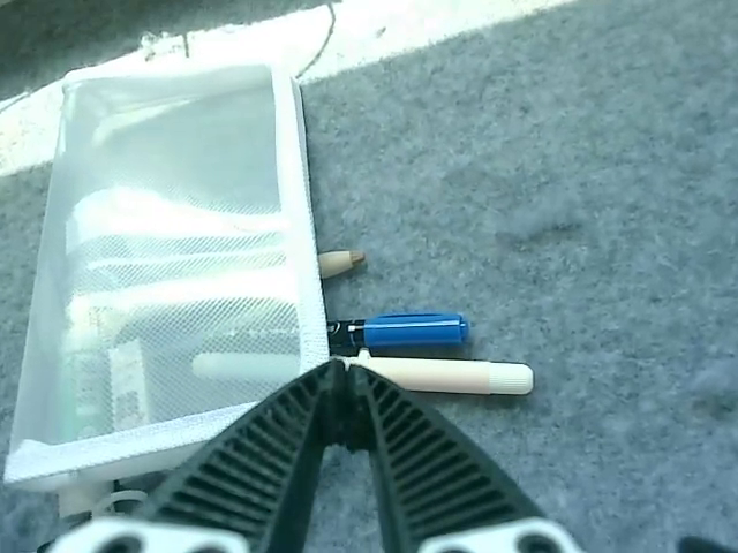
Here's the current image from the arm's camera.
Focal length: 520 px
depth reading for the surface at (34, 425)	212 millimetres
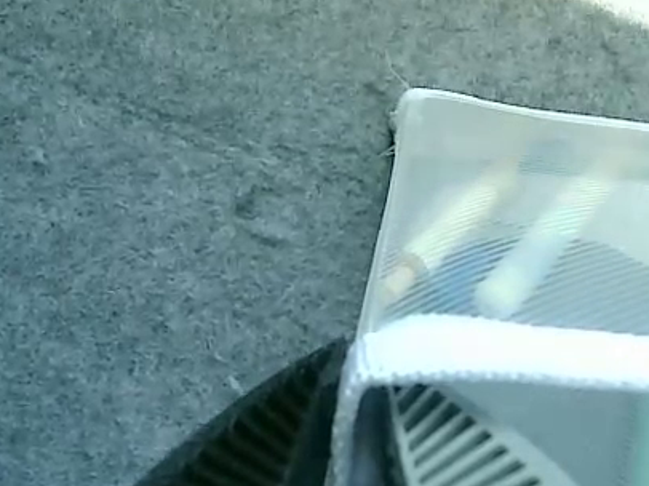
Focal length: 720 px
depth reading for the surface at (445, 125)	288 millimetres
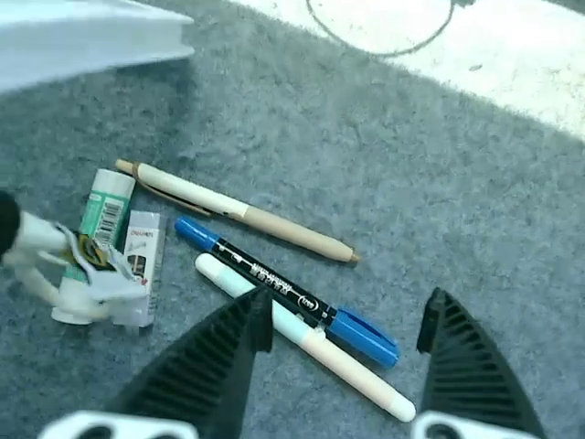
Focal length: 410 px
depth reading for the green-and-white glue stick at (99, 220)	209 millimetres
